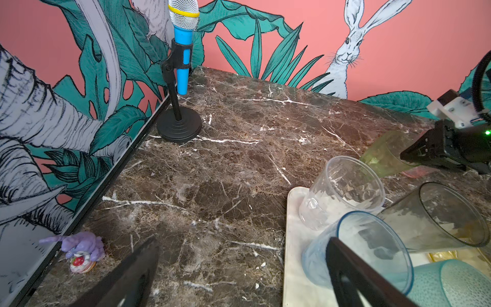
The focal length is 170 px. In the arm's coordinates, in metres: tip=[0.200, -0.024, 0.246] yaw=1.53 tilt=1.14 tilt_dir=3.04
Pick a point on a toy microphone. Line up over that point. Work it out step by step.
Toy microphone: pixel (179, 11)
Spot straight below the gripper: (220, 280)
Gap right in the image: about -0.095 m
Gap up in the image: about 0.328 m
Image right, in the arm's axes = (cos(yaw), sin(yaw)) = (cos(1.53), sin(1.53)) = (0.041, 0.999)
Image up, in the arm's axes = (-sin(yaw), cos(yaw)) = (-0.999, 0.041)
Move = gap right * image right + gap up * image up = -0.095 * (0.041, 0.999) + 0.328 * (-0.999, 0.041) = (-0.332, -0.081) m
New position = tip + move = (0.200, -0.024) + (-0.332, -0.081) = (-0.132, -0.105) m
Length of the move = sqrt((-0.332)^2 + (-0.081)^2) = 0.342 m
Already lined up (within 0.02 m)? 0.342 >= 0.02, so no
